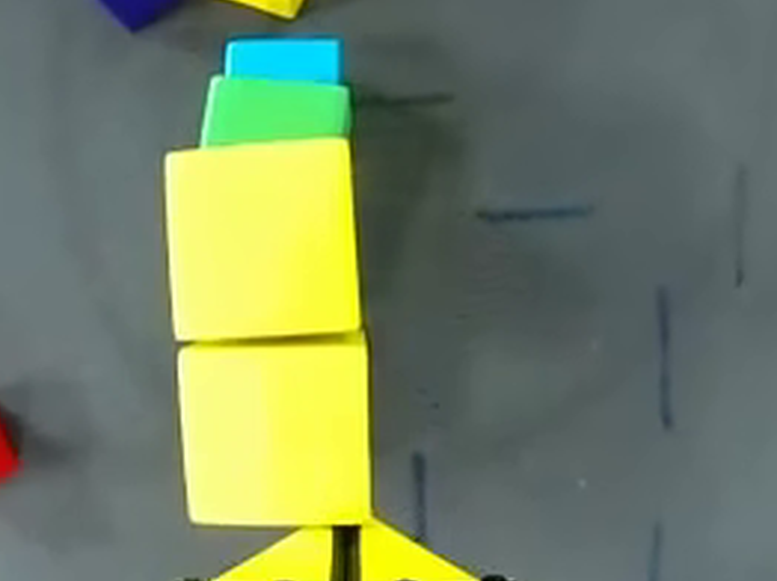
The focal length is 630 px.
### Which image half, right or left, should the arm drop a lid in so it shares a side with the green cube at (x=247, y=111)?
left

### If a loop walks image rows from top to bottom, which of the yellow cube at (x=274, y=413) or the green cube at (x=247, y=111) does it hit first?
the green cube

